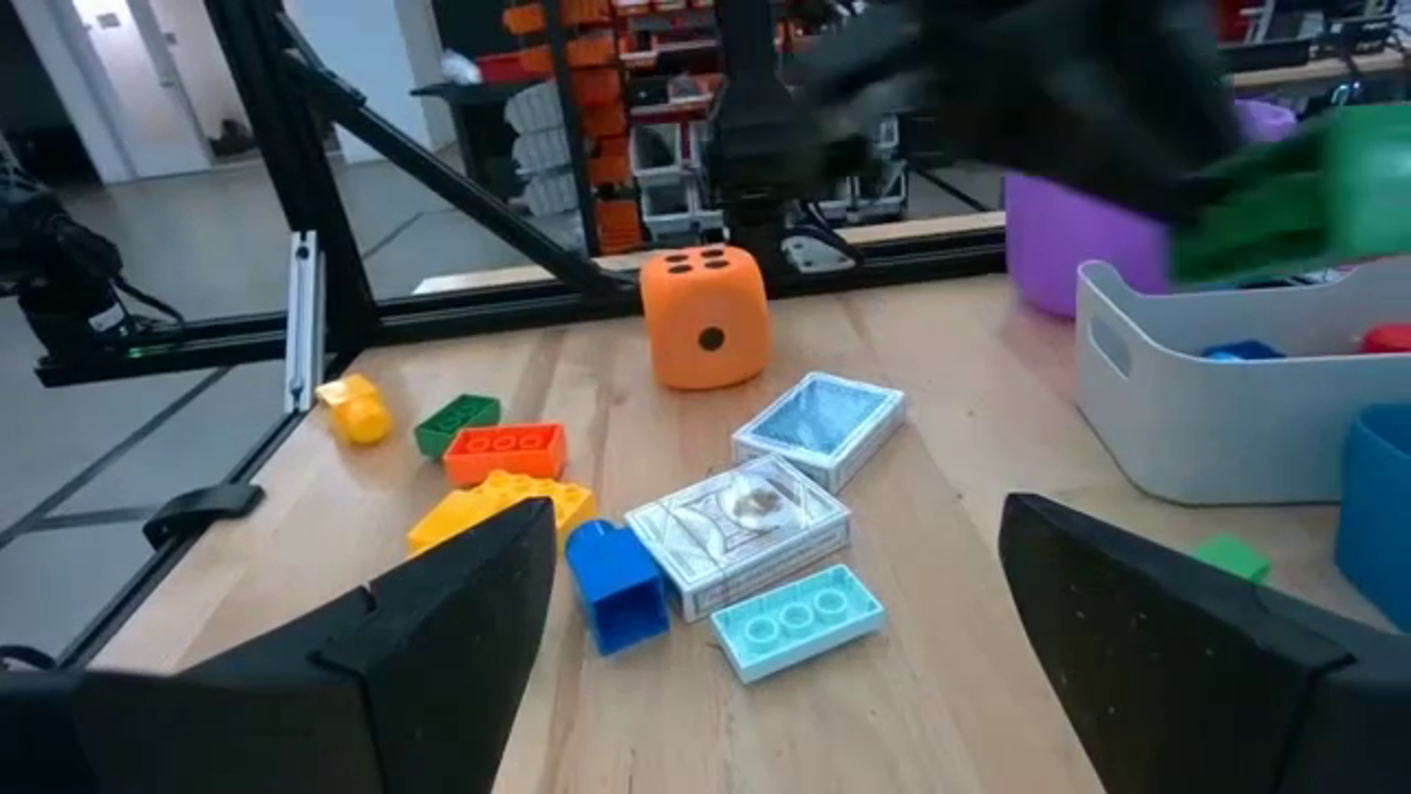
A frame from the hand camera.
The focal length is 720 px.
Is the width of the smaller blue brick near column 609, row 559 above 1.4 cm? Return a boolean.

True

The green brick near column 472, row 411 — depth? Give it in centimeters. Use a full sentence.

From the lens, the green brick near column 472, row 411 is about 45.4 cm away.

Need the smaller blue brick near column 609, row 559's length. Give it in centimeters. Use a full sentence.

From one end to the other, the smaller blue brick near column 609, row 559 is roughly 5.6 cm.

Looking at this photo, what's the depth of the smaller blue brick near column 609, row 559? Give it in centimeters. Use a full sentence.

The camera is separated from the smaller blue brick near column 609, row 559 by 30.5 cm.

